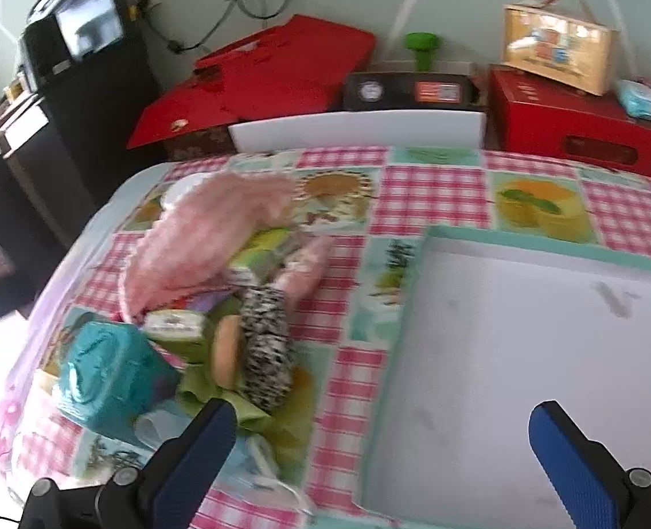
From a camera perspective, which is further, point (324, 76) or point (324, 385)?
point (324, 76)

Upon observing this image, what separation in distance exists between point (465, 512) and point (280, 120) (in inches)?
21.86

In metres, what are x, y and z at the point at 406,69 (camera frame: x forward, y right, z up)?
(0.678, 0.161, 0.434)

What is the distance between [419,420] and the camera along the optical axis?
8.28 inches

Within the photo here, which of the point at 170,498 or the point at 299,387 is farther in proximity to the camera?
the point at 299,387

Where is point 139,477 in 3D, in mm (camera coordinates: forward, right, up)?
(64, -47, -48)

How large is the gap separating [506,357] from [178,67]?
1000mm

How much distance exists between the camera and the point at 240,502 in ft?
0.652

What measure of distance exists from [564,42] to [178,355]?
2.292 ft

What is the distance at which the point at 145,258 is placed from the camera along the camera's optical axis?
0.278 metres

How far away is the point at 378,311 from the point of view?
0.926 ft

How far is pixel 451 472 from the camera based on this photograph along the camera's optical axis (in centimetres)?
18.1

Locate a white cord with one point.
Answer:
[259, 462]

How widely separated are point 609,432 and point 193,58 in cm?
105.9

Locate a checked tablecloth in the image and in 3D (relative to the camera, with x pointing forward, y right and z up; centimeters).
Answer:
(431, 193), at (37.2, 11.5, 8.1)

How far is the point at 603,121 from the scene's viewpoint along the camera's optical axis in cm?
39.1

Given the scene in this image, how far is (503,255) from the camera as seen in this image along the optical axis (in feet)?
0.930

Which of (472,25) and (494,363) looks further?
(472,25)

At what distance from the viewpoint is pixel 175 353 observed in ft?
0.790
